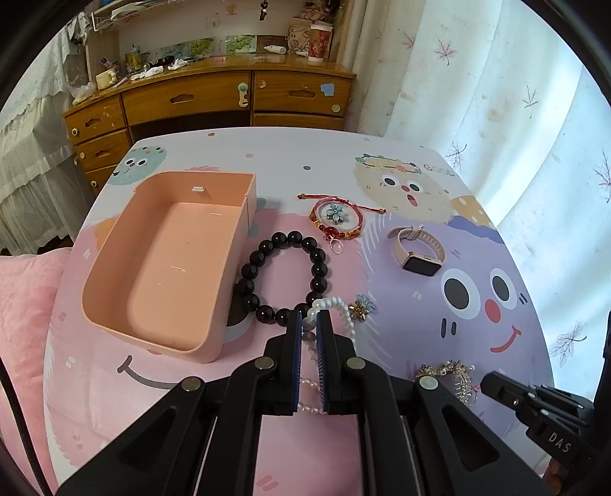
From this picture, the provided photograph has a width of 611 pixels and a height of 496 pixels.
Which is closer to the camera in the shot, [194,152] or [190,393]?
[190,393]

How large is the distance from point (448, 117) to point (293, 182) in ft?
1.388

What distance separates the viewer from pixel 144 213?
0.693 ft

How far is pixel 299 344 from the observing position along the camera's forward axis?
0.092 m

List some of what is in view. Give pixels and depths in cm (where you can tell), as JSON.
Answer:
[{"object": "wooden dresser", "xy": [214, 99], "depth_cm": 62.1}, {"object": "white pearl bracelet", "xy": [336, 310]}, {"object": "curtain", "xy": [515, 114]}, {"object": "small flower brooch", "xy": [362, 307], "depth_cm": 20.6}, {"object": "pink smartwatch", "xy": [418, 252]}, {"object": "pink cushion", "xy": [23, 305]}]

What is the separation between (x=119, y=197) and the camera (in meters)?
0.252

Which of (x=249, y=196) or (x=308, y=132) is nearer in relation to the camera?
(x=249, y=196)

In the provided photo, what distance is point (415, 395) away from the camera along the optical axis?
0.062 meters

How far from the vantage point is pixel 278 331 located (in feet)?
0.616

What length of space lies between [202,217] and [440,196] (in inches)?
14.13

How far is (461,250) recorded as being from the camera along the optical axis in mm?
273

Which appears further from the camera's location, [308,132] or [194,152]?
[308,132]

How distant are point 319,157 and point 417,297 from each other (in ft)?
0.823

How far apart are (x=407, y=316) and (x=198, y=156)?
35.9cm

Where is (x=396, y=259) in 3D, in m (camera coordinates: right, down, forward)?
(0.103, 0.000, 0.247)

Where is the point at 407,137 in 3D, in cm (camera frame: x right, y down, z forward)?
(25.2, -29.5, 47.6)

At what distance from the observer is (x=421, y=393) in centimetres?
6.0

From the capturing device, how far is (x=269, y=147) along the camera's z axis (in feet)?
1.135
